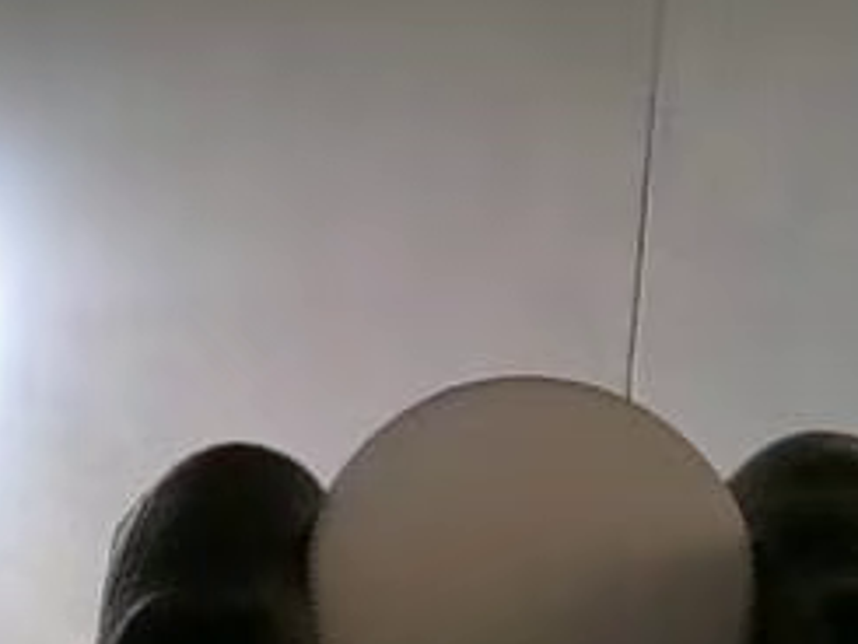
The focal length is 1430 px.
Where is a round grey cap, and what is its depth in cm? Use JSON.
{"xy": [530, 561], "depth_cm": 8.5}
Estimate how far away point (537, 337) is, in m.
0.67
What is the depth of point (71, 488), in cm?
78.3
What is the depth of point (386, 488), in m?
0.09
